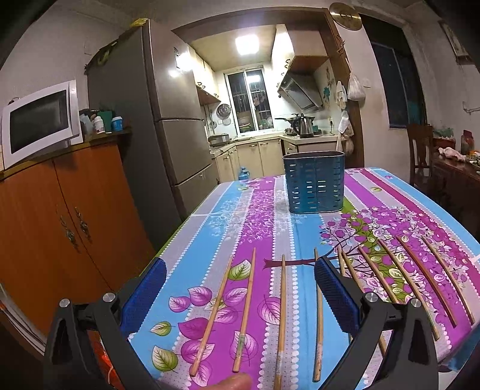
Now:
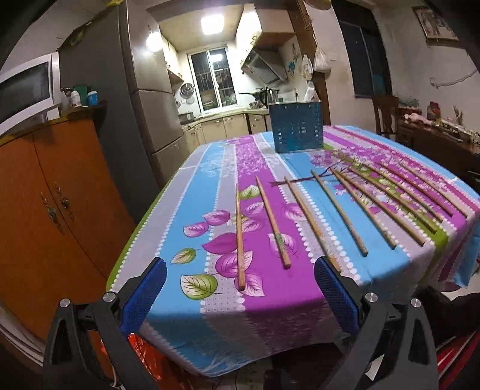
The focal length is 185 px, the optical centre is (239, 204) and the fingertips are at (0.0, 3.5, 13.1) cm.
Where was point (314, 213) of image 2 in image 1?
[291, 317]
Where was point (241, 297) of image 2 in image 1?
[189, 382]
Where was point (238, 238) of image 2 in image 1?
[207, 327]
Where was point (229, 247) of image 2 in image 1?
[198, 333]
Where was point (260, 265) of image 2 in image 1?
[214, 361]
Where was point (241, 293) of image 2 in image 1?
[190, 378]
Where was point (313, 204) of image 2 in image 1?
[296, 304]
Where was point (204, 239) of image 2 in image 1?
[181, 317]
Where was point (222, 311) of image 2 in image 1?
[172, 385]
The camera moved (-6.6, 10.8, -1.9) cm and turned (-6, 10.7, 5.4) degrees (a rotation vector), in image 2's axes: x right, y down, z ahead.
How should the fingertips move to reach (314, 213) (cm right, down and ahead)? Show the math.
In image 1: (291, 317)
Lens distortion: too large to triangulate
Depth by eye ≈ 24.8 cm
Right of the camera ≈ 10.7 cm
Down from the camera ≈ 1.3 cm
Offset = (right, down, depth) - fingertips = (10.7, 1.3, 24.8) - (0.0, 3.5, 13.1) = (10.7, -2.2, 11.7) cm
Would closing now pinch that exact spot? no
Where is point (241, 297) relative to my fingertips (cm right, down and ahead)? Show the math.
In image 1: (189, 382)
Lens distortion: too large to triangulate
Depth by eye ≈ 16.1 cm
Right of the camera ≈ 0.2 cm
Down from the camera ≈ 8.9 cm
Offset = (right, down, depth) - fingertips = (0.2, 8.9, 16.1) - (0.0, 3.5, 13.1) = (0.2, 5.4, 3.0) cm
Would closing now pinch that exact spot? no
